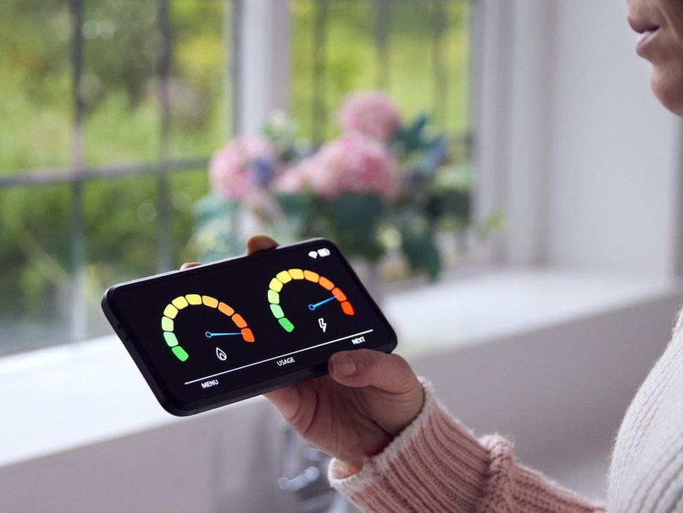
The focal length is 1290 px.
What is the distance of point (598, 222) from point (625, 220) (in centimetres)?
6

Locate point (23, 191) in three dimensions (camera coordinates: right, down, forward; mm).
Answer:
(-395, -80, 1625)

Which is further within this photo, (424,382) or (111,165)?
(111,165)

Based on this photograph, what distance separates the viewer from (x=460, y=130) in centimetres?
240

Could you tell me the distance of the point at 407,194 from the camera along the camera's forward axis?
1.88 m

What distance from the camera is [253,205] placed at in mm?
1762

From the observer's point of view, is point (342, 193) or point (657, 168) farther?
point (657, 168)

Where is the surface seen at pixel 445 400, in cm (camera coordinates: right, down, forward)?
(14, 20, 176)

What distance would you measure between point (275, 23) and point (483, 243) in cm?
72

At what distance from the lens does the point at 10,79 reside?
158 centimetres

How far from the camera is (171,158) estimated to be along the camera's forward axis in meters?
1.83

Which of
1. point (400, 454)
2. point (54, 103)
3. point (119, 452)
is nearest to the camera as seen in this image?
point (400, 454)

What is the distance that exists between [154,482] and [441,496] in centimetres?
50

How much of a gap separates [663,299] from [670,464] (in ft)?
5.11

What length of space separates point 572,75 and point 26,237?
116cm

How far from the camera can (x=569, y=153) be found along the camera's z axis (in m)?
2.43

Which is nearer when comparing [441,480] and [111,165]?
[441,480]

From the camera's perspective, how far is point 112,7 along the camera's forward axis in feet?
5.58

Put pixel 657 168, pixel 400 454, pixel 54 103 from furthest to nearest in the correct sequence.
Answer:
pixel 657 168 → pixel 54 103 → pixel 400 454

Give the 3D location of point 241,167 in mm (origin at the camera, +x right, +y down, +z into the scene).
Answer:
(-134, -120, 1755)

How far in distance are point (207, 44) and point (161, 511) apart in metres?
0.76

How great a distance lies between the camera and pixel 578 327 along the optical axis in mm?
2016

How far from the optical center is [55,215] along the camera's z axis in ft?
5.49
